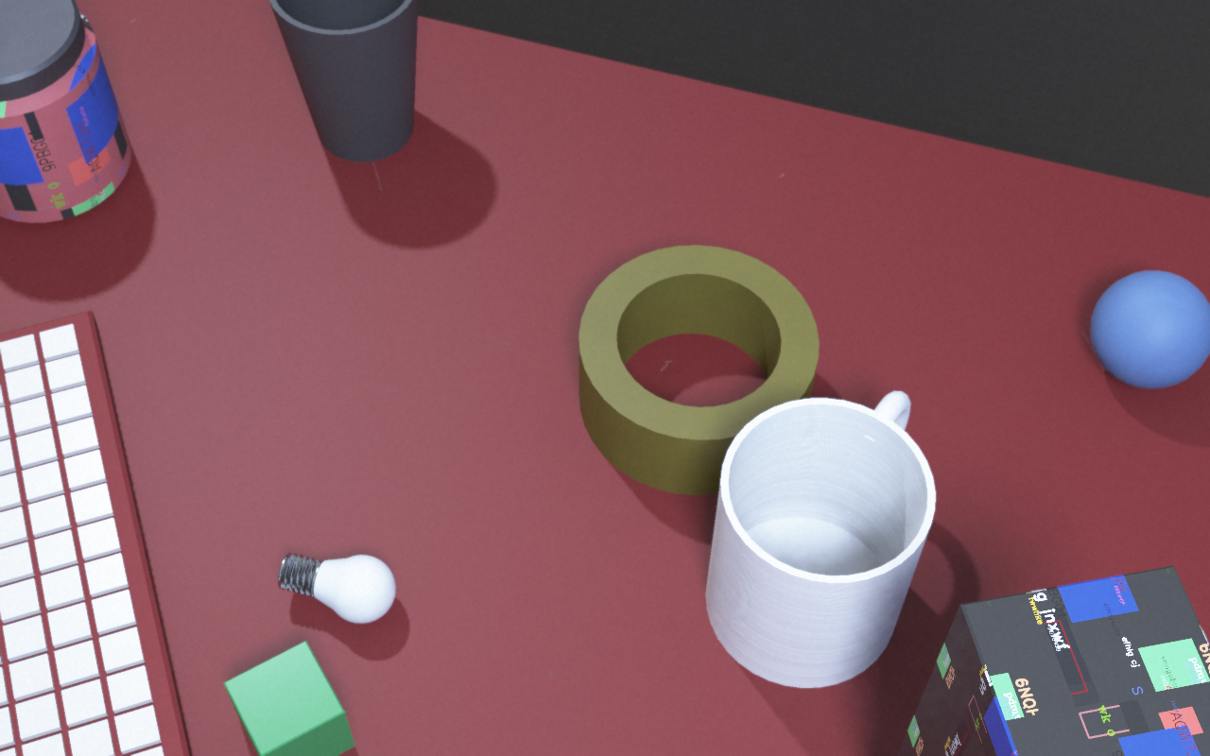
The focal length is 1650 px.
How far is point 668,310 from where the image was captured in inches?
31.54

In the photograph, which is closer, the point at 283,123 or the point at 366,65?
the point at 366,65

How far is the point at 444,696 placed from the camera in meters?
0.71

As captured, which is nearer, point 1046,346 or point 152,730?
point 152,730

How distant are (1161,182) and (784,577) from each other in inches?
29.56

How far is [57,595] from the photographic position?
0.71 metres

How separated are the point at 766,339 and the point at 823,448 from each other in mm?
97

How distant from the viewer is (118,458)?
759mm

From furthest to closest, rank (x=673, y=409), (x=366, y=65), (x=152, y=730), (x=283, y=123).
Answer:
(x=283, y=123), (x=366, y=65), (x=673, y=409), (x=152, y=730)

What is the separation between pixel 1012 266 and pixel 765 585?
11.04 inches

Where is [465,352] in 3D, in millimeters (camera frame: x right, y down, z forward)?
(-69, -12, 812)

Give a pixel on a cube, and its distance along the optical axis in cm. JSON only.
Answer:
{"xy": [290, 707], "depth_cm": 66.6}

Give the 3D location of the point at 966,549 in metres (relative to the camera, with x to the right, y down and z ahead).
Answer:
(0.165, 0.078, 0.752)

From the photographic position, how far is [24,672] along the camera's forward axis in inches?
27.35

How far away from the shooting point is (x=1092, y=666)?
19.46 inches

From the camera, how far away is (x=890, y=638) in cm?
72.4

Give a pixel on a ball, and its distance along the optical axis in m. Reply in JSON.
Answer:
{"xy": [1151, 329], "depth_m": 0.762}

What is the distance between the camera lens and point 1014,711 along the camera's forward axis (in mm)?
486

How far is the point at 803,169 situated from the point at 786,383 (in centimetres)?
18.0
